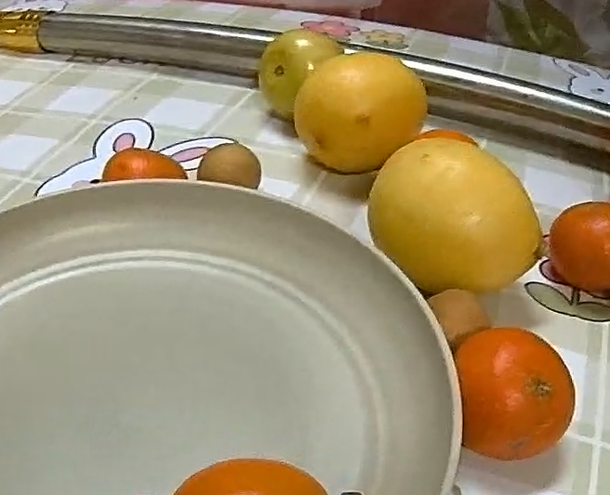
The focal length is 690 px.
Pixel (592, 16) vs pixel (380, 34), which is nearer the lens? Reply in plain English. Pixel (380, 34), I think.
Please estimate how far pixel (380, 34) lies from pixel (355, 97). Reply in plain English. Straight line: 20.7cm.
What depth does the camera see pixel (605, 480) at? Reply in plain English. I'd estimate 18.9cm.
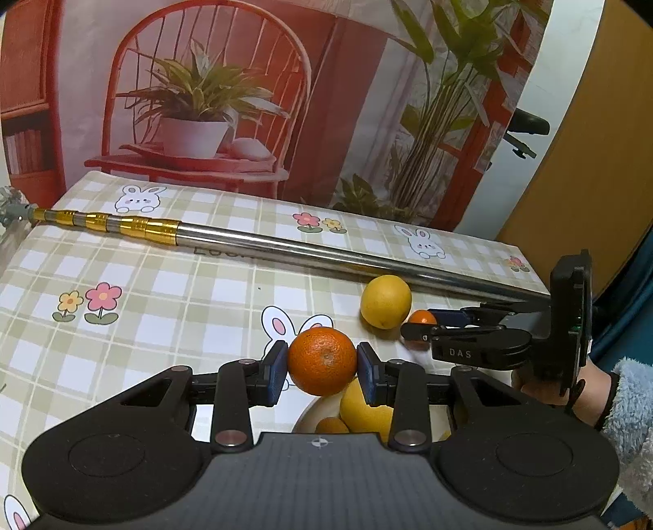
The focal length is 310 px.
Pixel (145, 376) vs pixel (167, 234), which is nearer the lens? Reply in plain English. Pixel (145, 376), I think.
Please estimate how far pixel (325, 292) lies from pixel (505, 128). Reply in plain English. Straight line: 66.9cm.
What depth does the camera see pixel (436, 364) at? Reply in plain English. I'd estimate 31.2cm.
